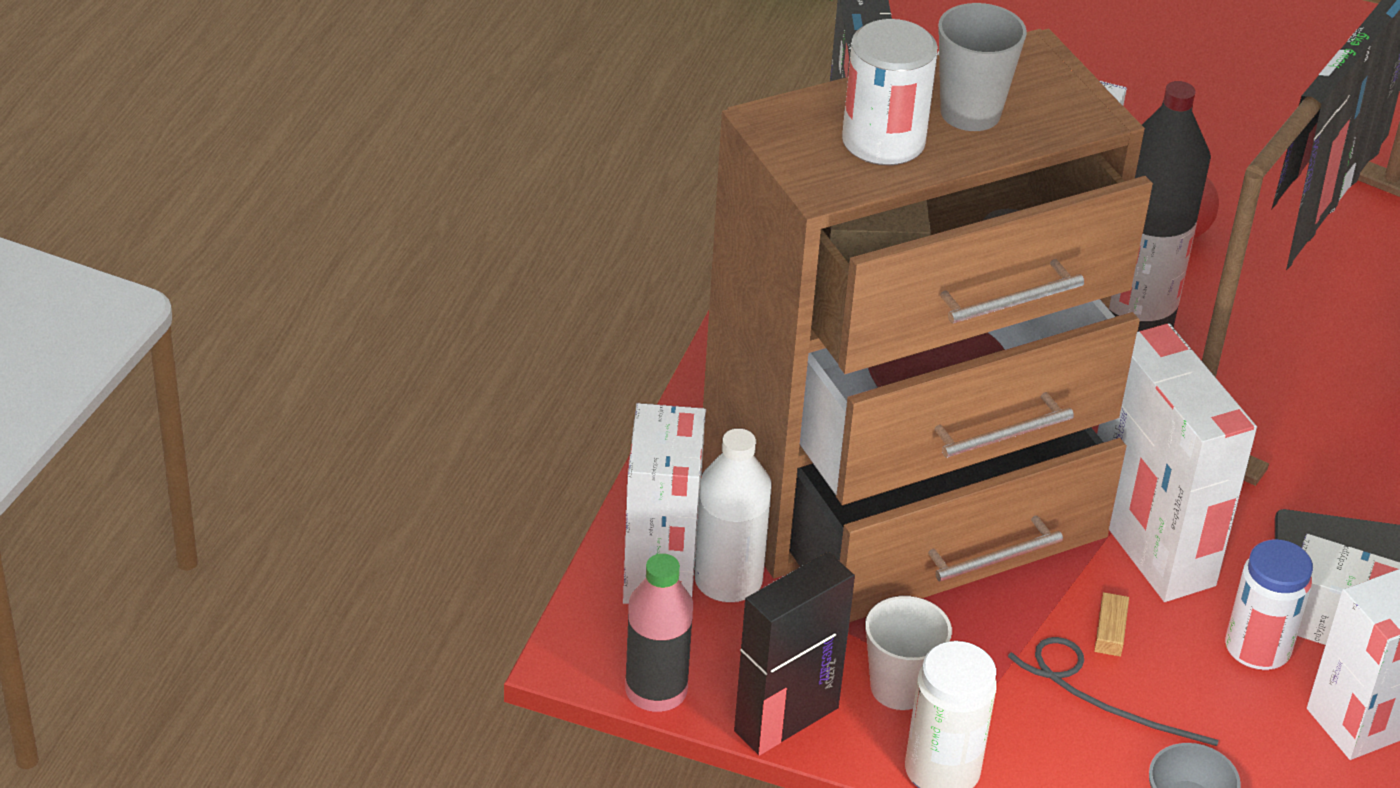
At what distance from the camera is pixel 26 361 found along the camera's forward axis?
325.1 centimetres

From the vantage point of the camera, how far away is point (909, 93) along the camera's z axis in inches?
91.60

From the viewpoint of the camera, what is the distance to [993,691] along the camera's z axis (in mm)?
2368

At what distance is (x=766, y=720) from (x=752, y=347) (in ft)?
1.138

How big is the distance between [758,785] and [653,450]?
3.363ft

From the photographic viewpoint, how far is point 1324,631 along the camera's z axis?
8.477 feet

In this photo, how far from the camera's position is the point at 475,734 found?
345.2cm

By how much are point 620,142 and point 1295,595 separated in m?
2.083

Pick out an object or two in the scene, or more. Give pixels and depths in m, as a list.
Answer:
- cup (902, 646): 2.533 m
- bottle (732, 521): 2.524 m

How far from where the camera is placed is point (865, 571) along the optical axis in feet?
8.279

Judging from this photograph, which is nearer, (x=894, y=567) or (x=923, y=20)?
(x=894, y=567)

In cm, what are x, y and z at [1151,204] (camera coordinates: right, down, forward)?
(46.3, -19.4, 276.9)

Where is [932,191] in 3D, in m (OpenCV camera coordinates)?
(0.204, -0.177, 2.369)

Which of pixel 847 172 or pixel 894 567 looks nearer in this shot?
pixel 847 172

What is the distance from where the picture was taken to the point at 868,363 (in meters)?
2.395

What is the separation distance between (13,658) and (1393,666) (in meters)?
1.666

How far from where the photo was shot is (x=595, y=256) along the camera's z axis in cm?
416.1

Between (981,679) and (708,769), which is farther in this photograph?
(708,769)
